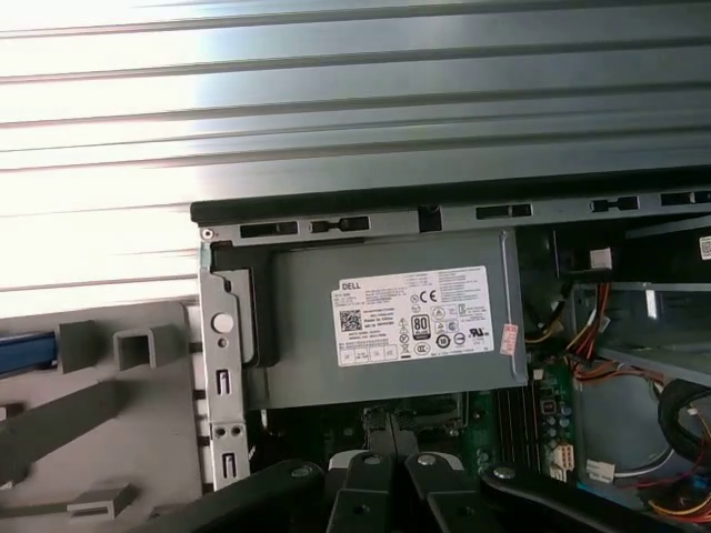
(1) Is the disk located at <24, 350> nearer the camera than the fixture located at <157, 445>, or is it the reverse?
[A] the fixture
[B] the disk
Solution: B
(2) Compute the depth of pixel <412, 281> in camera coordinates.
[A] 0.22 meters
[B] 0.35 meters
[C] 0.14 meters
Solution: A
(3) Need depth of pixel <634, 20> from the camera.
[A] 0.69 meters
[B] 0.39 meters
[C] 0.22 meters
Solution: B
(4) Find the distance between pixel <137, 174> and the camera.
[A] 0.37 meters
[B] 0.17 meters
[C] 0.81 meters
Solution: A
(5) Looking at this photo, what's the depth of pixel <474, 431>?
[A] 0.35 meters
[B] 0.19 meters
Solution: A
(6) Could you estimate how far pixel <286, 131> is from the camera?
[A] 0.38 meters
[B] 0.67 meters
[C] 1.18 meters
[D] 2.09 meters
Solution: A
